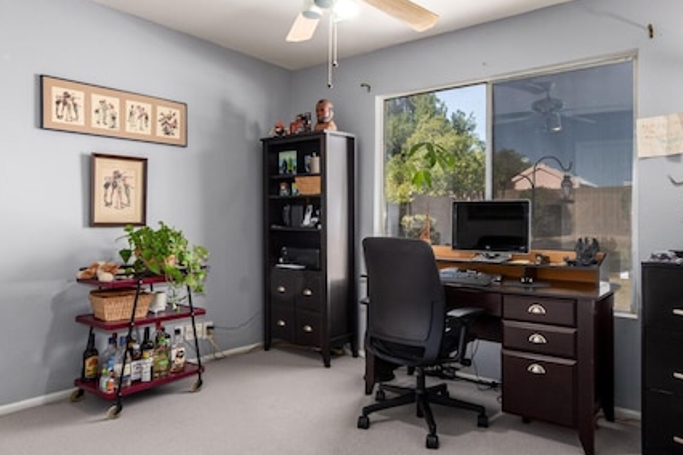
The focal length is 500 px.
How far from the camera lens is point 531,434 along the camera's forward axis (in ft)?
8.85

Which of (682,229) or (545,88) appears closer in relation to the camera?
(682,229)

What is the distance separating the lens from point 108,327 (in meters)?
3.07

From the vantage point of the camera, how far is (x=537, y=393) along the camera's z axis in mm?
2630

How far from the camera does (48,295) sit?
3.29 m

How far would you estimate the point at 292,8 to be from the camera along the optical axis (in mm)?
3473

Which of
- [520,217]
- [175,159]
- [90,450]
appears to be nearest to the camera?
[90,450]

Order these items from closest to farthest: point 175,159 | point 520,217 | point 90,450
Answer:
point 90,450 < point 520,217 < point 175,159

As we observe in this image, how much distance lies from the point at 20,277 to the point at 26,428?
0.89m

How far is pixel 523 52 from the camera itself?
3446mm

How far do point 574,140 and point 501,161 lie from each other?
534 mm

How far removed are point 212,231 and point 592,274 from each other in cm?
293

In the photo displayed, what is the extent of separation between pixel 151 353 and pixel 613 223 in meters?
3.13

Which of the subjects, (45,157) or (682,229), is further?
(45,157)

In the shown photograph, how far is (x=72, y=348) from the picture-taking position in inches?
134

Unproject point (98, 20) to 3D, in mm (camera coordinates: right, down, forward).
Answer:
(-1662, -1430, 3495)

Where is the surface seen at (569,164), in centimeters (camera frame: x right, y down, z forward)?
(157, -43, 331)

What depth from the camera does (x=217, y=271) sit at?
427cm

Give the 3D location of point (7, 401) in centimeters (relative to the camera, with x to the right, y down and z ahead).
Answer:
(-201, 105, 312)

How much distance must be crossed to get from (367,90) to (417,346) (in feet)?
8.26

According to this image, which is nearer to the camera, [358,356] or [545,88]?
[545,88]

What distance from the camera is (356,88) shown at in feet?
14.6

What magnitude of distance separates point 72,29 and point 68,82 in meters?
0.36
